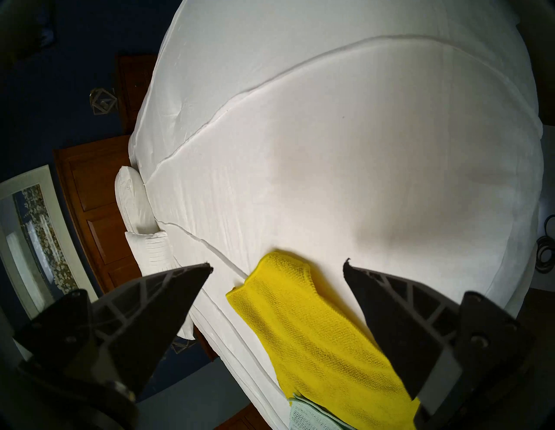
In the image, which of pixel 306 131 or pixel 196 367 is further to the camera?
pixel 196 367

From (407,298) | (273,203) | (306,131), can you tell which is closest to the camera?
(407,298)

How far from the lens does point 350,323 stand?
14.9 centimetres

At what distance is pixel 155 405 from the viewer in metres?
1.851

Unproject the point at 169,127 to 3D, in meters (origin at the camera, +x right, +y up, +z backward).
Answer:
(-0.245, 0.193, -0.470)

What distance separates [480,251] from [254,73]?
0.199m

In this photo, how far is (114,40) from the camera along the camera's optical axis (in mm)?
1050

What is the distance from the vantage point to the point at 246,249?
27.5 centimetres

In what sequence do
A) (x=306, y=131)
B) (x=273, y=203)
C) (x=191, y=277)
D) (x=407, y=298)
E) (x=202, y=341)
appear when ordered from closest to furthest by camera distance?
1. (x=407, y=298)
2. (x=191, y=277)
3. (x=306, y=131)
4. (x=273, y=203)
5. (x=202, y=341)

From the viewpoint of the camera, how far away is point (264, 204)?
20.8 cm

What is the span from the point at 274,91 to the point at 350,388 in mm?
264

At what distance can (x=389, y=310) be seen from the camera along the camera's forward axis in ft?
0.234

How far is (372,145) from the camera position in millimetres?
114

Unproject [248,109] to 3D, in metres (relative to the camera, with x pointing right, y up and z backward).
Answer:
(-0.024, 0.092, -0.187)

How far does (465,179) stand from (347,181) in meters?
0.062

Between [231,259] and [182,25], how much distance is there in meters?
0.390

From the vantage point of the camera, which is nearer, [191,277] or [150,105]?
[191,277]

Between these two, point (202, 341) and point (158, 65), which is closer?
point (158, 65)

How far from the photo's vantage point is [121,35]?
3.370 feet

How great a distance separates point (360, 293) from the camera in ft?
0.311

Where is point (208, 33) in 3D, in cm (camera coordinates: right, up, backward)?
(-8.0, 21.2, -22.2)

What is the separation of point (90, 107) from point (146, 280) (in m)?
2.115

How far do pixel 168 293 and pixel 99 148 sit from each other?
210.4 cm
